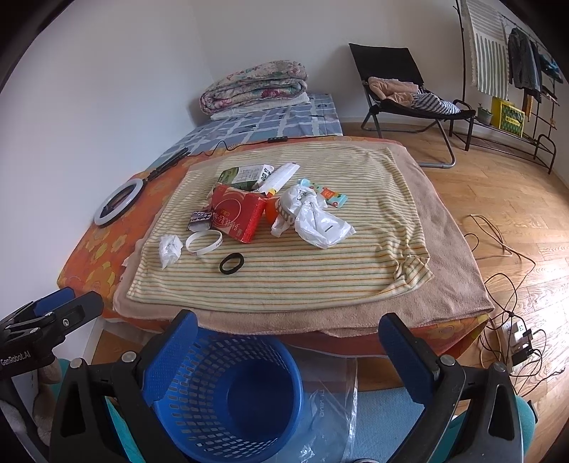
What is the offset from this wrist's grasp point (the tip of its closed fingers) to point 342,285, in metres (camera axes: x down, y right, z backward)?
(0.014, 0.073, -0.150)

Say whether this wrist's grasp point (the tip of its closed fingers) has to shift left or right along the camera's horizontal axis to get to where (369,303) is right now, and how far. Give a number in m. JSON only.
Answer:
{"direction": "right", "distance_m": 0.104}

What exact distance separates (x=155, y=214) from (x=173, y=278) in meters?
0.278

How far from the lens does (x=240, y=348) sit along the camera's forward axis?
15.99 inches

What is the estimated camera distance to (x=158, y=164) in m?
0.909

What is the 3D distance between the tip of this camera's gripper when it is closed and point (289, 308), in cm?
14.5

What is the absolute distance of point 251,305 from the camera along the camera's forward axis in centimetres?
28.0

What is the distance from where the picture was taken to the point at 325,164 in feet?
1.585

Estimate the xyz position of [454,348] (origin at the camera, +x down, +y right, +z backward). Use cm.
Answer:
(17.3, 28.8, -26.3)

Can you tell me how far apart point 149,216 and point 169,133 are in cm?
90.2

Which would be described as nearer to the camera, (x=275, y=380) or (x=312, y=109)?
(x=275, y=380)

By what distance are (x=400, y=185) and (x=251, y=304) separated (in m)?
0.376

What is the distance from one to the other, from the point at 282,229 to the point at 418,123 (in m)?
1.899

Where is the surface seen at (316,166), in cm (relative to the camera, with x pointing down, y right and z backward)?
(-18.9, 7.1, -48.2)

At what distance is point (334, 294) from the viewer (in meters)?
0.271

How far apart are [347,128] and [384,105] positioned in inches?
30.56

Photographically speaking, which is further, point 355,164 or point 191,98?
point 191,98

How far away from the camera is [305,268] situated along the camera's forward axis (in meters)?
0.307

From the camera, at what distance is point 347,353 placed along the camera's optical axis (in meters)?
0.365

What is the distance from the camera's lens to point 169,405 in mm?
259

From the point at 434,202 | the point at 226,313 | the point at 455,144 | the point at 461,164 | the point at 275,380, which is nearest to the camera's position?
the point at 226,313

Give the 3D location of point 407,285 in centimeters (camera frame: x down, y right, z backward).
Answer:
(5.0, 15.9, -25.5)

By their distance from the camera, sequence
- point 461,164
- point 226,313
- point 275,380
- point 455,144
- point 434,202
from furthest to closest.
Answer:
point 455,144 > point 461,164 > point 275,380 > point 434,202 > point 226,313

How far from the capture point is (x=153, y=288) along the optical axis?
12.58 inches

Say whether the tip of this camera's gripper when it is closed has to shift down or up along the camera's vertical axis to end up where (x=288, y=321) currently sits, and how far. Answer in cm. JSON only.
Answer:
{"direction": "down", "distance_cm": 5.5}

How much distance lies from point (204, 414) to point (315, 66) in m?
2.082

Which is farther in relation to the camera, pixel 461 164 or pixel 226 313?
pixel 461 164
